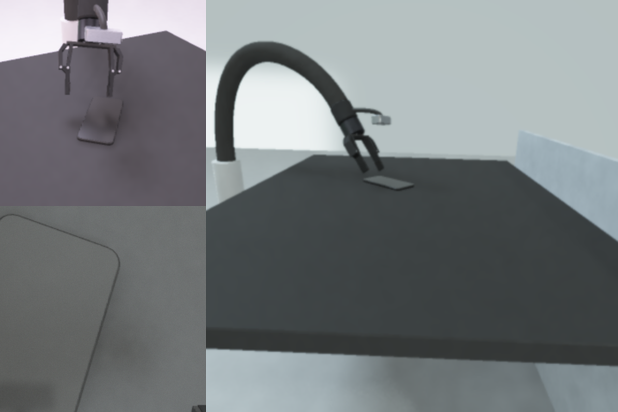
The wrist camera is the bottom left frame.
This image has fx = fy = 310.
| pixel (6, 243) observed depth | 7 inches |
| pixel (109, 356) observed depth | 7 inches |
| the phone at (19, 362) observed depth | 6 inches |
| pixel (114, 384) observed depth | 7 inches |
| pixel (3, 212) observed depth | 7 inches |
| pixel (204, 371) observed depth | 7 inches |
